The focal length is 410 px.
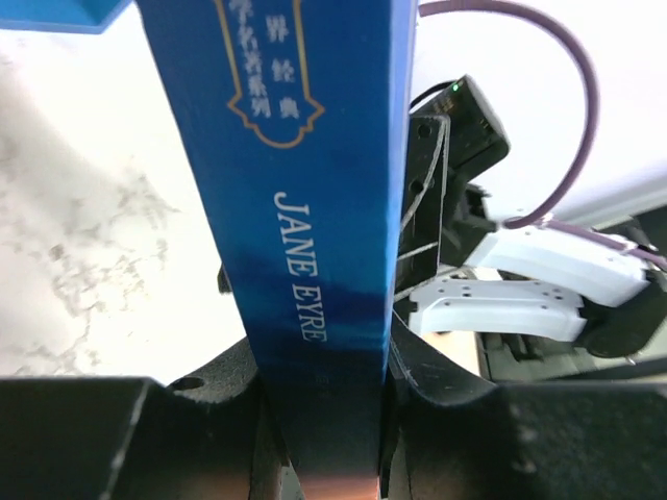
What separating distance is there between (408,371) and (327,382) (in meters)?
0.016

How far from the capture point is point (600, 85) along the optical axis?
1.929 feet

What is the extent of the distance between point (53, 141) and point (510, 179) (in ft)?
2.172

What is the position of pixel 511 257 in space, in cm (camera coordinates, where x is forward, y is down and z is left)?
(39.3, 0.6, -16.6)

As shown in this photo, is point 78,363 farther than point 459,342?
No

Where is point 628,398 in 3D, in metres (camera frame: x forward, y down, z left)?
(0.033, 0.012, -0.024)

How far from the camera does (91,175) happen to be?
0.365m

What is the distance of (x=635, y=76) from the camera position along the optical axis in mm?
574

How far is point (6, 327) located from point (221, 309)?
195 millimetres

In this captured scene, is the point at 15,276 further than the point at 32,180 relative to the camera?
No

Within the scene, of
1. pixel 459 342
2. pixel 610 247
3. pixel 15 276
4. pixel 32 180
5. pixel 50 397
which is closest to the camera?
pixel 50 397

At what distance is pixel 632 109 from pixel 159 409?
766 mm

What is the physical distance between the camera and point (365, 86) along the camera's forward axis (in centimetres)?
4.4

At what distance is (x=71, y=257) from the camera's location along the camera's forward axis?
0.325 meters

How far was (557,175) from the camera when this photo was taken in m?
0.701

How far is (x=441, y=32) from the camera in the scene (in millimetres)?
560

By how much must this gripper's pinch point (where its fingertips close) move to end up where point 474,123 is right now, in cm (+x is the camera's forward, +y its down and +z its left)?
(14.3, -11.1, -9.9)

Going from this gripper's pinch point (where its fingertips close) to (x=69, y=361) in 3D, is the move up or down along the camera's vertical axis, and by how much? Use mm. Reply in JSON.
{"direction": "down", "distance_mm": 63}

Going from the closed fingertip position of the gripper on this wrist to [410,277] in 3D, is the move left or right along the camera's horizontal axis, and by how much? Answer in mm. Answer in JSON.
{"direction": "right", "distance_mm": 46}

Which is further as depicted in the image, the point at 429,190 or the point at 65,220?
the point at 65,220

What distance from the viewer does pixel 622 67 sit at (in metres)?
0.568

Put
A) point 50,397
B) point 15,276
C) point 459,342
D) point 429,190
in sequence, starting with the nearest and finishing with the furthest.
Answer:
point 50,397, point 429,190, point 15,276, point 459,342

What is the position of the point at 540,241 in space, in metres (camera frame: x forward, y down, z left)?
(0.386, -0.010, -0.191)

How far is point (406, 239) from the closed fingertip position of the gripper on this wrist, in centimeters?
11.4

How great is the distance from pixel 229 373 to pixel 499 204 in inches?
14.46

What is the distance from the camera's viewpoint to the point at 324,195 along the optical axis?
5.3cm

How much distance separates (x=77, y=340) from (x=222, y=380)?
29.7 centimetres
